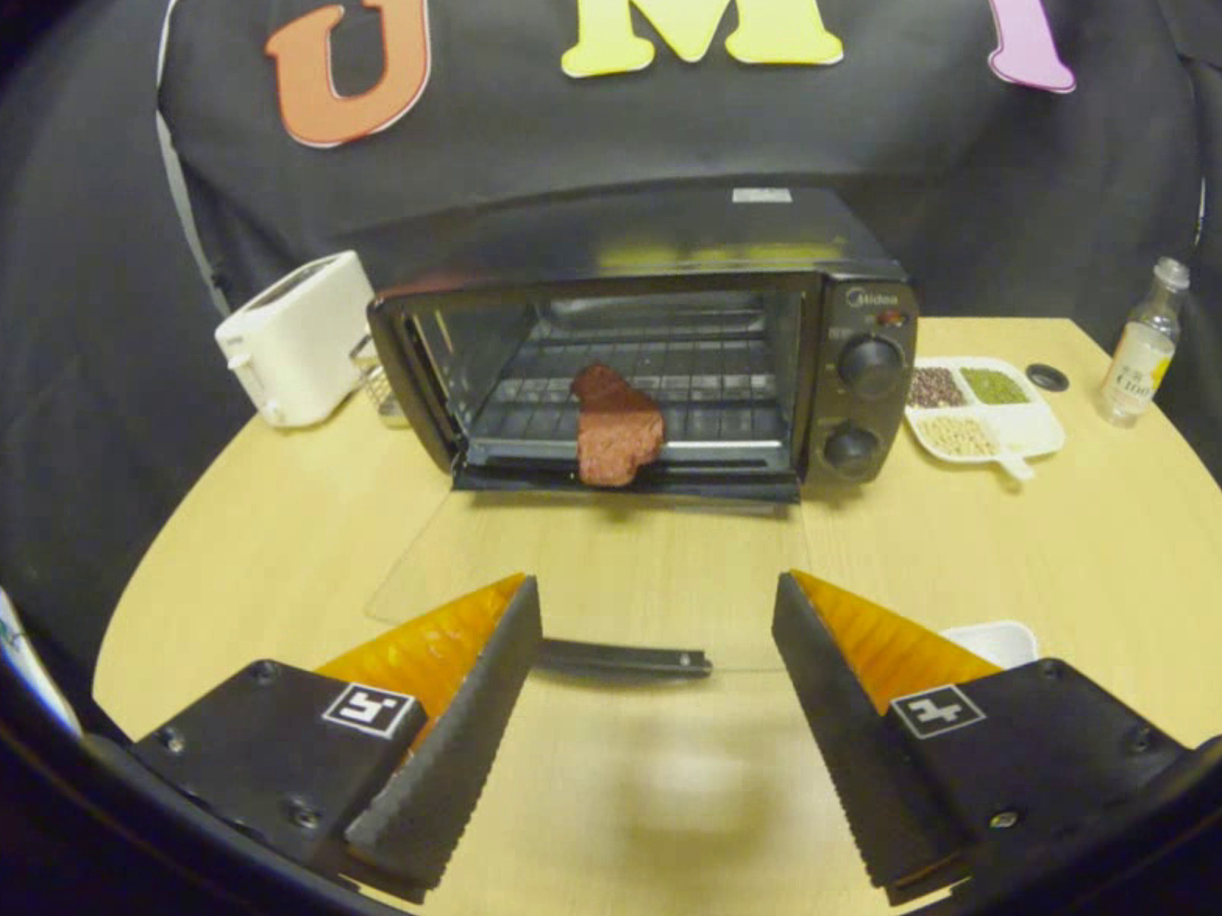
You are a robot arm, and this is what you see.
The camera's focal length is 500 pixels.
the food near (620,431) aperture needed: 6 cm
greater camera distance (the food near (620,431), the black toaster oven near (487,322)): The black toaster oven
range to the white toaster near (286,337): 43 cm
